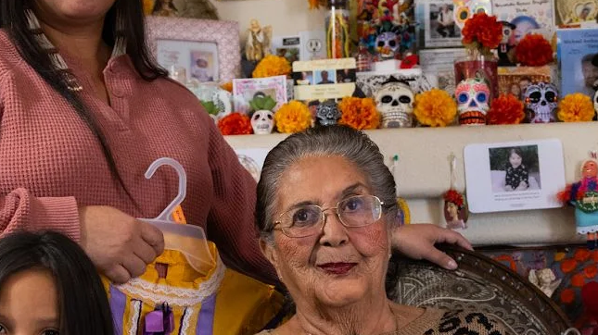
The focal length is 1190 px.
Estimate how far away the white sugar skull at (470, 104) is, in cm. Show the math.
Edges: (472, 78), (472, 124)
Actual size ~ 10.9 cm
Size in pixels = 124 - 78 = 46 px
Depth = focal length * actual size / size in pixels = 1190 * 10.9 / 46 = 282.0 cm
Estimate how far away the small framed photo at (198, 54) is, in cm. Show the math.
Edges: (149, 50), (240, 50)
Actual size ~ 23.3 cm
Size in pixels = 240 - 149 = 91 px
Depth = focal length * actual size / size in pixels = 1190 * 23.3 / 91 = 304.7 cm
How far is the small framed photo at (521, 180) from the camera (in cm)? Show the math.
Edges: (464, 174), (565, 174)
Actual size ~ 22.8 cm
Size in pixels = 565 - 464 = 101 px
Depth = focal length * actual size / size in pixels = 1190 * 22.8 / 101 = 268.6 cm
